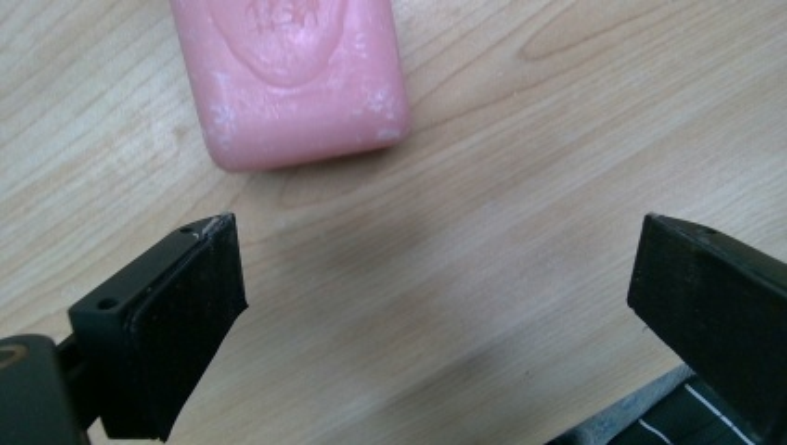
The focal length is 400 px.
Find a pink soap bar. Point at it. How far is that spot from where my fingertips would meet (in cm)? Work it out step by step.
Where the fingertips would meet: at (428, 249), depth: about 11.4 cm
Pink soap bar: at (294, 67), depth: about 9.5 cm
Ahead = object depth - fingertip depth = 9.5 - 11.4 = -1.9 cm
Right of the fingertips: about -3.3 cm
Down from the fingertips: about -4.4 cm
Total distance = sqrt(ahead^2 + right^2 + down^2) = sqrt((-1.9)^2 + (-3.3)^2 + (-4.4)^2) = 5.8 cm
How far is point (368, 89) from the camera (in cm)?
9.6
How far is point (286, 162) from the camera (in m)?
0.102
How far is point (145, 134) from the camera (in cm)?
12.3
